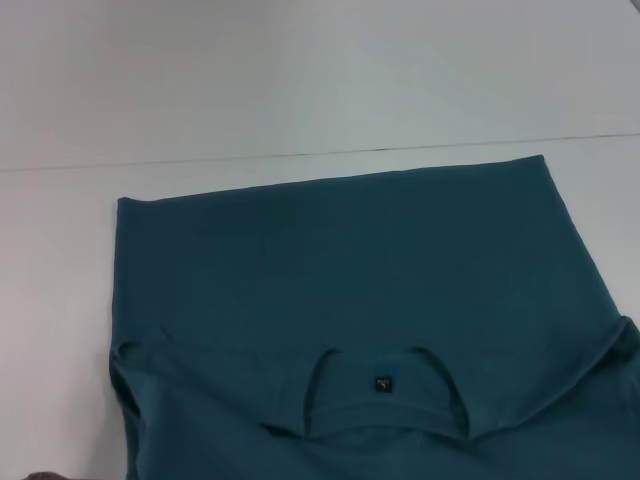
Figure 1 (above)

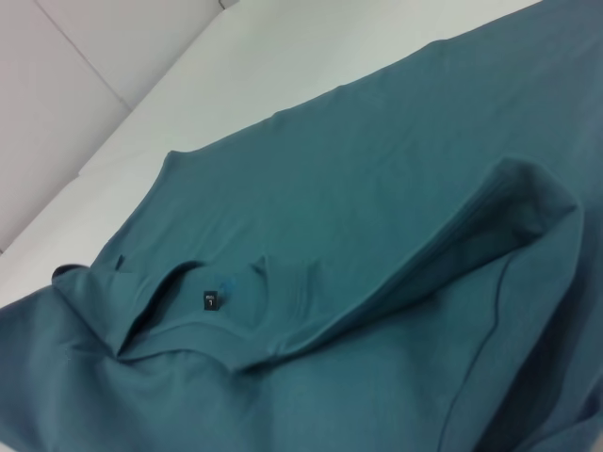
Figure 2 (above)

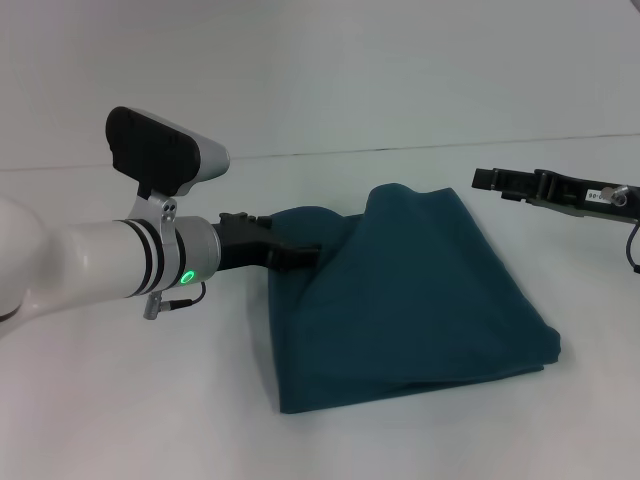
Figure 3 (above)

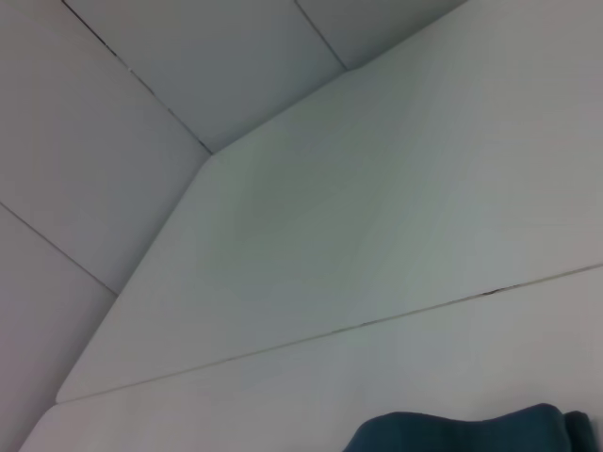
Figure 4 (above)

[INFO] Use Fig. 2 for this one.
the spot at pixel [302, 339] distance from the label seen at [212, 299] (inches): 4.3
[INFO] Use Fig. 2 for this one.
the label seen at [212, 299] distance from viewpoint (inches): 16.7
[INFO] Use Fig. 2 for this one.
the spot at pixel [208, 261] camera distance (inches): 19.0
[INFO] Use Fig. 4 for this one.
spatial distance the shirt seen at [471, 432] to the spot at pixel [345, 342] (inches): 7.6
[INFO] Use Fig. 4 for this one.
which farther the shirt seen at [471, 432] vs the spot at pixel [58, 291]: spot at pixel [58, 291]
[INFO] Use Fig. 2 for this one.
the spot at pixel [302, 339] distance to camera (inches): 13.4
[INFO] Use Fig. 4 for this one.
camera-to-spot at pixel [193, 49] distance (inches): 40.4
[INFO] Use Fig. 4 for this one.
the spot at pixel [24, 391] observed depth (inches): 34.2
